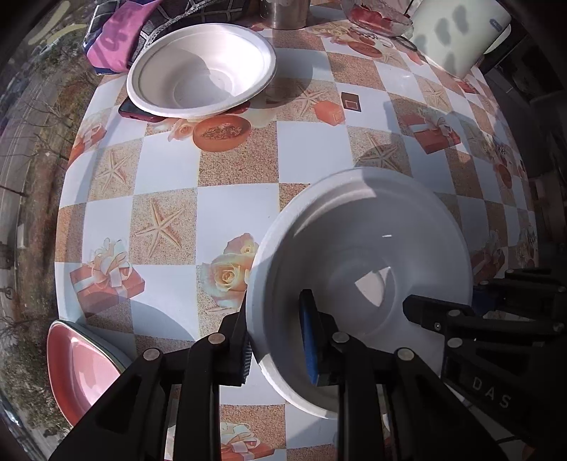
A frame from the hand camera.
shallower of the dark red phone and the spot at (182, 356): the spot at (182, 356)
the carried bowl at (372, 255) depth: 135 mm
